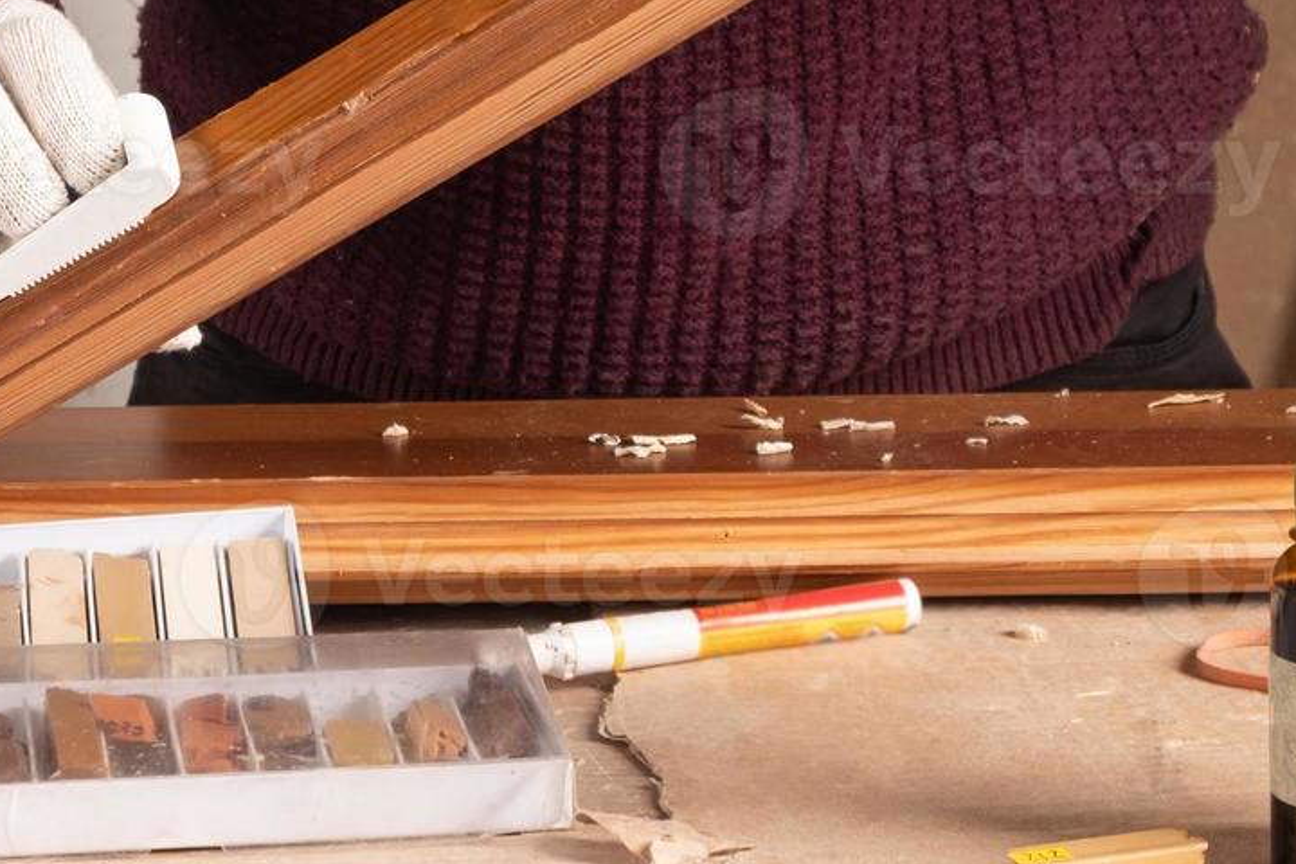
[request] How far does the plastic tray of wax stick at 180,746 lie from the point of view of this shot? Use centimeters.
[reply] About 104.2 cm
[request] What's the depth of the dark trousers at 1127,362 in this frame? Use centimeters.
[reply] About 144.9 cm
